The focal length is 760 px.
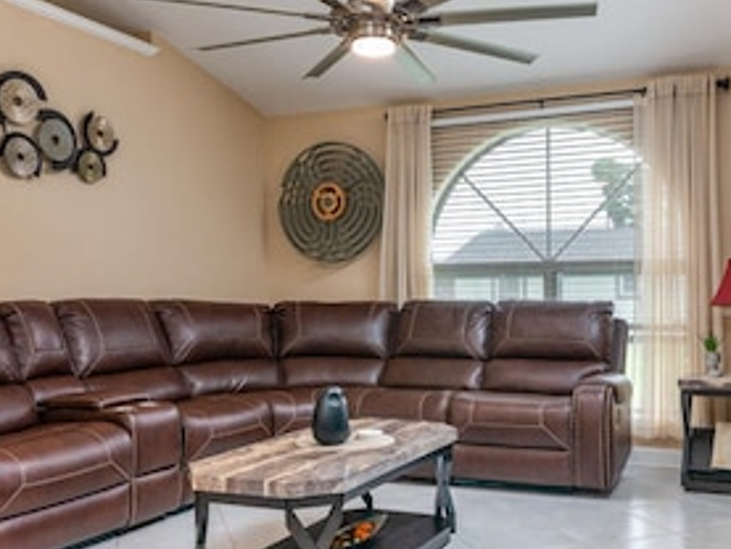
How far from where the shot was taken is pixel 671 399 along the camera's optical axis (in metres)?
4.45

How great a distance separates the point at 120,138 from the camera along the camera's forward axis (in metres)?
4.89

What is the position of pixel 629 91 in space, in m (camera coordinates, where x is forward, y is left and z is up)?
(4.75, -1.72, 1.18)

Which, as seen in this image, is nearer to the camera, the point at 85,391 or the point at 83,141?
the point at 85,391

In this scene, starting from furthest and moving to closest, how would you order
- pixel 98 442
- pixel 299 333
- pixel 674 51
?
pixel 299 333 → pixel 674 51 → pixel 98 442

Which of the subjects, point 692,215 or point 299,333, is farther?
point 299,333

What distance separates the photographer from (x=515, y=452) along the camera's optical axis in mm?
4015

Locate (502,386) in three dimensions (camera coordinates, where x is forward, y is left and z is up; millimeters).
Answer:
(4408, -828, -665)

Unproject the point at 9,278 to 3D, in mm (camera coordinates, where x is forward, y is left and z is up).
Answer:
(4272, 1831, -26)

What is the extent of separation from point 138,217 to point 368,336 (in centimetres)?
162

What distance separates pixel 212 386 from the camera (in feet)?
15.2

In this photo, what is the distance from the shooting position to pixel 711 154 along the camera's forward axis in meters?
4.36

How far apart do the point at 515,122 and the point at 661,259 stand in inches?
55.1

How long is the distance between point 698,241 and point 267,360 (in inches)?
113

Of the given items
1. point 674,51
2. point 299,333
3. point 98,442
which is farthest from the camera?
point 299,333

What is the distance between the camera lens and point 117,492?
3.47 metres

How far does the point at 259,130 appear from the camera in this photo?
617 centimetres

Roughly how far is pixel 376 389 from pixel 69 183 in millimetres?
2113

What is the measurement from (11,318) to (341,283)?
8.03ft

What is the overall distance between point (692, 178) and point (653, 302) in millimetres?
795

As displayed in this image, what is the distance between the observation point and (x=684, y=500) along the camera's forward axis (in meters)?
3.72

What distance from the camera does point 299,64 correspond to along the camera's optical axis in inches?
210
